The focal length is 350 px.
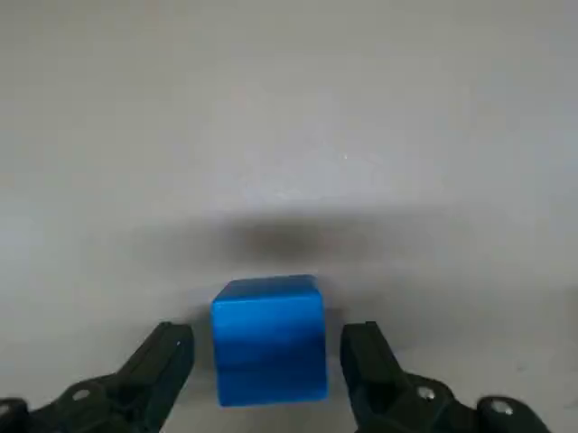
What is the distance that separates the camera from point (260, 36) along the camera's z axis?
0.197 meters

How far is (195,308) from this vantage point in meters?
0.199

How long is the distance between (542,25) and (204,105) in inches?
7.76

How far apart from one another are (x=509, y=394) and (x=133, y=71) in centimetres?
28.5

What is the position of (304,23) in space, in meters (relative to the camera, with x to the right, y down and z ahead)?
(0.007, -0.112, 0.197)

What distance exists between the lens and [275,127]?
198 millimetres

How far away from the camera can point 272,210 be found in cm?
19.9

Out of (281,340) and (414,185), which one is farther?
(414,185)

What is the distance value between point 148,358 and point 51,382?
5.44 inches

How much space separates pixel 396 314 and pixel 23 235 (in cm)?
21.9

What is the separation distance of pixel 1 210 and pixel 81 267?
56 millimetres

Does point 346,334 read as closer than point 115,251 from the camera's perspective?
Yes

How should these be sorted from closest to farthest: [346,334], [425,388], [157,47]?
[425,388]
[346,334]
[157,47]

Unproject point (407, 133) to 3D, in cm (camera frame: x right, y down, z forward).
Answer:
(6.6, -4.9, 19.8)

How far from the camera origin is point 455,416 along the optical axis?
0.287 ft

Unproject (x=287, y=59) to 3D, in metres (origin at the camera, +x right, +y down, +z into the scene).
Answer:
(-0.002, -0.092, 0.198)

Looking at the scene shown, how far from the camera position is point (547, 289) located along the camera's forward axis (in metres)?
0.199

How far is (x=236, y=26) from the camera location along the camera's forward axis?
0.197 meters

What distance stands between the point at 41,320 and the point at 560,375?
0.300 metres

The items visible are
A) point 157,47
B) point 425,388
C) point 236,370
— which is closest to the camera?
point 425,388

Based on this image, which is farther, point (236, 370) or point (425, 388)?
point (236, 370)

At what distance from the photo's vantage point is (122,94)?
19.8 cm

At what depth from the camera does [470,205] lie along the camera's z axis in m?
0.199
